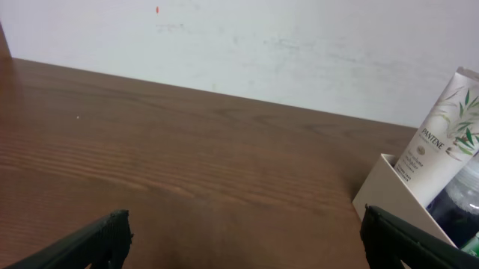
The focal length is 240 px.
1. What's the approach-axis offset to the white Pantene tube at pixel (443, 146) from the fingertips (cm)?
Depth-wise, along the approach, the white Pantene tube at pixel (443, 146) lies in front of the fingers by 13.7 cm.
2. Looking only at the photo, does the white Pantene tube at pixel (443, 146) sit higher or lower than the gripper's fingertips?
The white Pantene tube at pixel (443, 146) is higher in the photo.
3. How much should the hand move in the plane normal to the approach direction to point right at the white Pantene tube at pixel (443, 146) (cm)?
Aligning the claw with the white Pantene tube at pixel (443, 146) in the gripper's own frame takes 19.8 cm to the right and 4.1 cm down.
